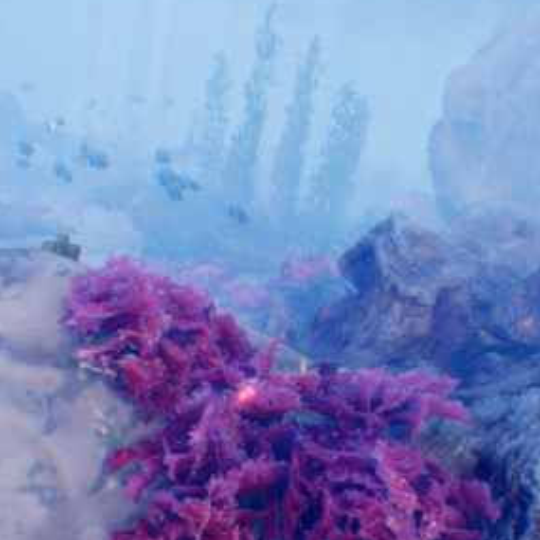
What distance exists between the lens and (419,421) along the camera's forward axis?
16.3 ft

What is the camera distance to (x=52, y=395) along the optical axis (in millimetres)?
4850

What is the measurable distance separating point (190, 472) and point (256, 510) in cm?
59

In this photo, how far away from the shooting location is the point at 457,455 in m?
4.61

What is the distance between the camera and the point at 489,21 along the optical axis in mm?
38064

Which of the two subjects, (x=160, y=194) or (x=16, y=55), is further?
(x=16, y=55)

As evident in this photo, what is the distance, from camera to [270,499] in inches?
178

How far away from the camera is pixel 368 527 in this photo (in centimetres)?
392

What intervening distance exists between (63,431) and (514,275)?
808 cm

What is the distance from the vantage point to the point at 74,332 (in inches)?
187

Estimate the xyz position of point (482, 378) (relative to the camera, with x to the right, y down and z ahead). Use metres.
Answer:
(2.45, 1.27, 6.77)

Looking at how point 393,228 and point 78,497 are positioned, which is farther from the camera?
point 393,228

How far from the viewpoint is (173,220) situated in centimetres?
2282

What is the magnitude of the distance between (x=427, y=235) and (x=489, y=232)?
2990mm

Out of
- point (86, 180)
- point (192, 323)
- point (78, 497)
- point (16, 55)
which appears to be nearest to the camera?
point (78, 497)

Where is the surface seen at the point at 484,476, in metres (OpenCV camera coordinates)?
(1.64, 1.60, 4.41)

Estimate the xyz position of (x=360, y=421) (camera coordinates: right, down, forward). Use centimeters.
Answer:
(78, 131, 502)

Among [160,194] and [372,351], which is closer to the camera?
[372,351]

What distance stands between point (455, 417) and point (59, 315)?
3.48 m

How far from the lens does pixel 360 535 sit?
394 cm

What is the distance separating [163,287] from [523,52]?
20.5 meters

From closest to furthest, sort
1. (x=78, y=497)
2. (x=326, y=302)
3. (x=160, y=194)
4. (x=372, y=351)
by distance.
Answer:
1. (x=78, y=497)
2. (x=372, y=351)
3. (x=326, y=302)
4. (x=160, y=194)

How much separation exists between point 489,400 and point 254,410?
211cm
